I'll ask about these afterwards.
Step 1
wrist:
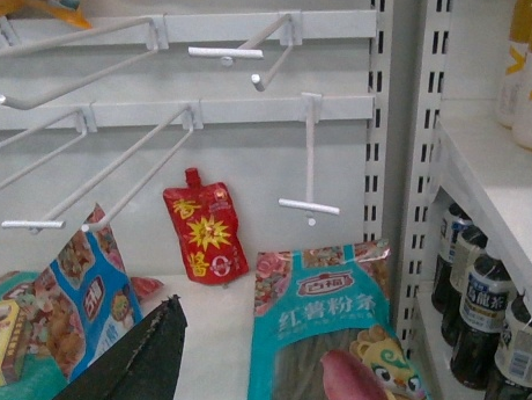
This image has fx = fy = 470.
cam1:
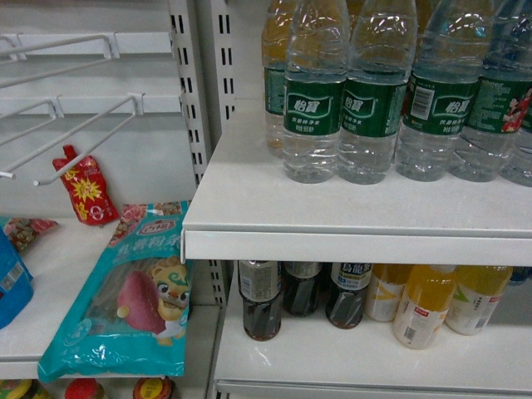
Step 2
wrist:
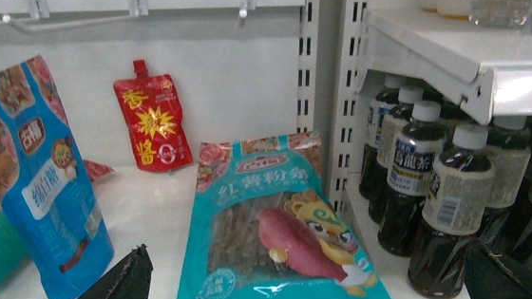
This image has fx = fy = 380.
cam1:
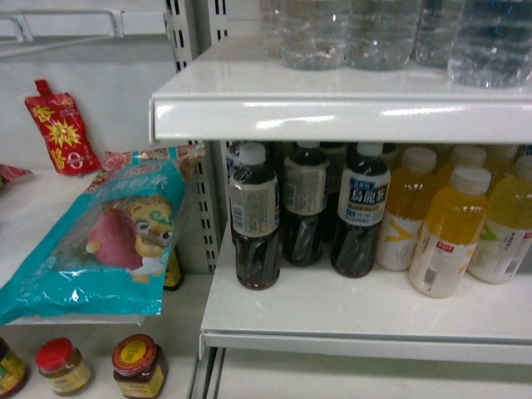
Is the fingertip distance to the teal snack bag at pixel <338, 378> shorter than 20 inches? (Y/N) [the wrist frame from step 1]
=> Y
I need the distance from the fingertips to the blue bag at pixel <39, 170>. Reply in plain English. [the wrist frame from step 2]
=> The distance separating the blue bag at pixel <39, 170> from the fingertips is 13.1 inches.
